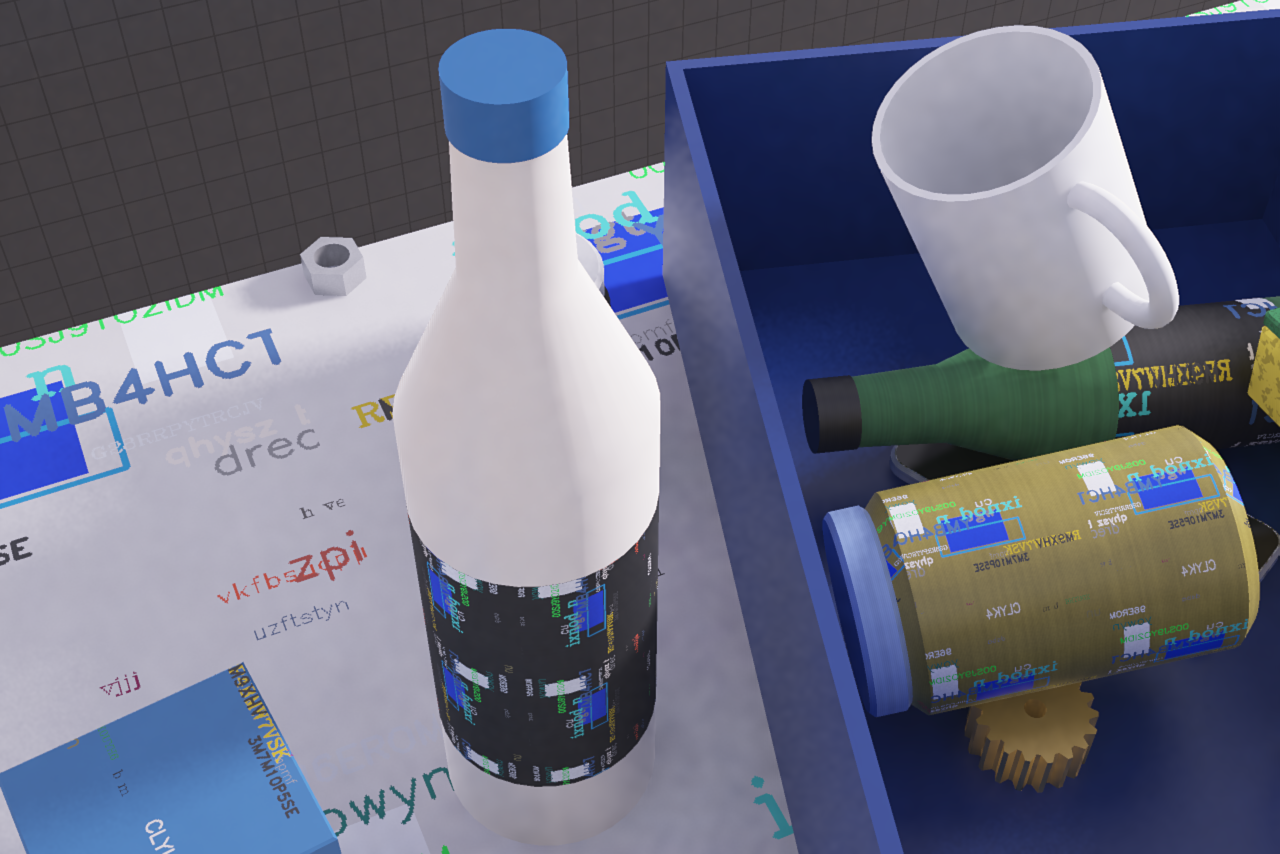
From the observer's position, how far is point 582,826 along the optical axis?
58.1 centimetres

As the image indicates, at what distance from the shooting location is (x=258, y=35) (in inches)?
35.77

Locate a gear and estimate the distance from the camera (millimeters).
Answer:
(1034,735), 590 millimeters

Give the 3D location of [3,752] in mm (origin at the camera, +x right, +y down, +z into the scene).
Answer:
(-233, 119, 612)

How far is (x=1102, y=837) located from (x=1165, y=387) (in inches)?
7.02

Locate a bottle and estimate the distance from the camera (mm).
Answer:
[531, 474], 446 mm

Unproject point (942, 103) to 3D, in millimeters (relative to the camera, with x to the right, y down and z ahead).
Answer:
(115, -123, 635)

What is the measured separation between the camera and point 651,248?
0.800 m

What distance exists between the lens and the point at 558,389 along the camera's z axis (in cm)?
43.8

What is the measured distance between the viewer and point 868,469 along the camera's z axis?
0.701 m

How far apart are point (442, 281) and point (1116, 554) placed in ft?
1.184

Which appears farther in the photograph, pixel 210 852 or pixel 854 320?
pixel 854 320

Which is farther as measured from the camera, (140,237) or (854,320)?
(140,237)

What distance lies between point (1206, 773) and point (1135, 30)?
0.316 meters

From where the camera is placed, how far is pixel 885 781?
1.970ft

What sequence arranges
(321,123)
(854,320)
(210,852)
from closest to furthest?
(210,852) → (854,320) → (321,123)

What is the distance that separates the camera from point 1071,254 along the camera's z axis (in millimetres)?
596

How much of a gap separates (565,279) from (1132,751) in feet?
1.020

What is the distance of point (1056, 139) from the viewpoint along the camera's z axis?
25.58 inches
